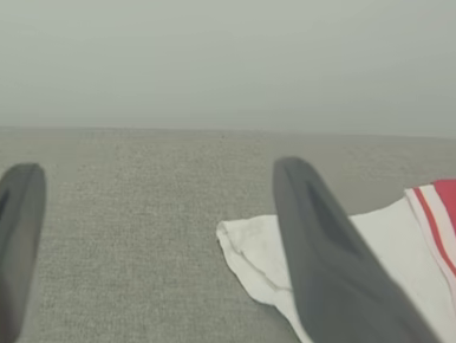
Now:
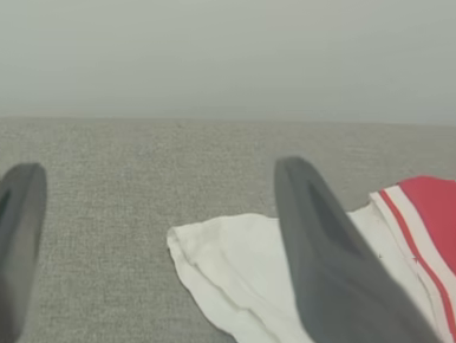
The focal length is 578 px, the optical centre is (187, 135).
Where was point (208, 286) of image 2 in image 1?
[253, 271]
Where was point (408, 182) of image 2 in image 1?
[440, 182]
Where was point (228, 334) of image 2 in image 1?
[273, 308]
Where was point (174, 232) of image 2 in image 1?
[222, 226]
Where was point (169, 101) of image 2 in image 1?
[209, 115]
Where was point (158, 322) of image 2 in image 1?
[211, 300]
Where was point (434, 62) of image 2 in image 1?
out of view
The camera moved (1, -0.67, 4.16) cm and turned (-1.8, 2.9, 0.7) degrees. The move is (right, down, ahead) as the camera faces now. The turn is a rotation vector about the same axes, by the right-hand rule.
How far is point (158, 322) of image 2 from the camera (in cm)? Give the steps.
Same point in image 1: (211, 300)
Lens distortion: small
Corrected for the turn = (211, 300) rotated by (1.8, -2.9, -0.7) degrees = (184, 280)
Disparity in y = 280 - 322 = -42 px
Pixels from centre = 280 - 135 = 145 px
Depth = (focal length * move down - pixels from centre * move ahead) / disparity = (578 * (-0.67) - 145 * 4.16) / (-42) = (-387.26 - 603.2) / (-42) = -990.46 / (-42) = 23.6 cm
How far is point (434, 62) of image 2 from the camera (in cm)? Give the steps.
Same point in image 1: out of view, so can't triangulate
Depth by eye: about 60.7 cm
